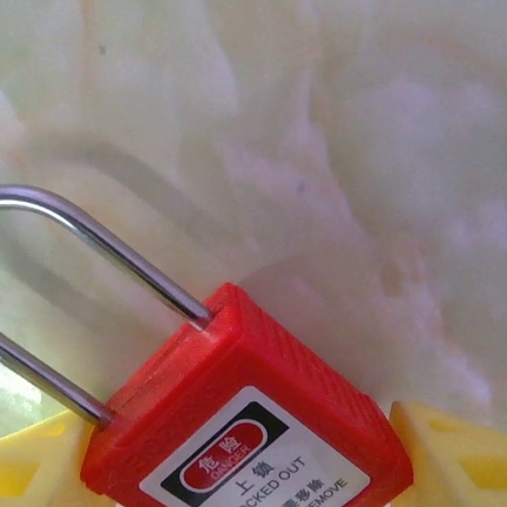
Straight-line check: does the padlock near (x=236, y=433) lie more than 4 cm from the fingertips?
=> nope
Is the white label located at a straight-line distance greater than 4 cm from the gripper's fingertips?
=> nope
